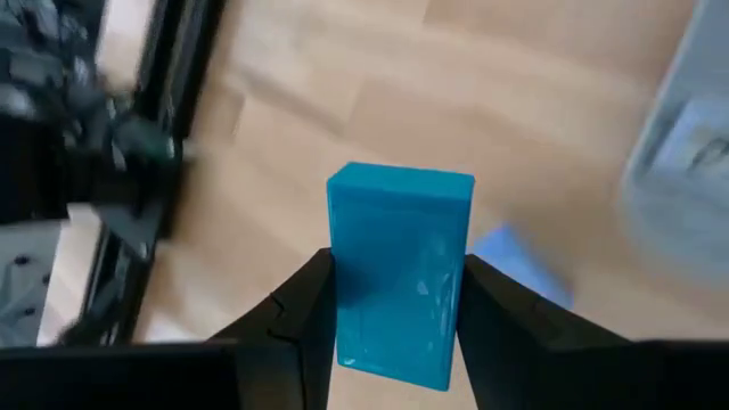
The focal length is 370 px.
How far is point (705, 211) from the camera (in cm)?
17.3
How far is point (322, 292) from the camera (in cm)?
7.7
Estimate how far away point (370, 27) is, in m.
0.26
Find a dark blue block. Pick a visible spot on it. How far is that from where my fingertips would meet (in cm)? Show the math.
Where the fingertips would meet: at (398, 265), depth ~ 10.9 cm
Dark blue block: at (399, 206), depth ~ 8.7 cm
Forward = object depth - fingertip depth = 8.7 - 10.9 = -2.2 cm
Right of the fingertips ~ -0.2 cm
Down from the fingertips ~ -1.8 cm
Distance = sqrt(forward**2 + right**2 + down**2) = sqrt((-2.2)**2 + (-0.2)**2 + (-1.8)**2) = 2.8 cm
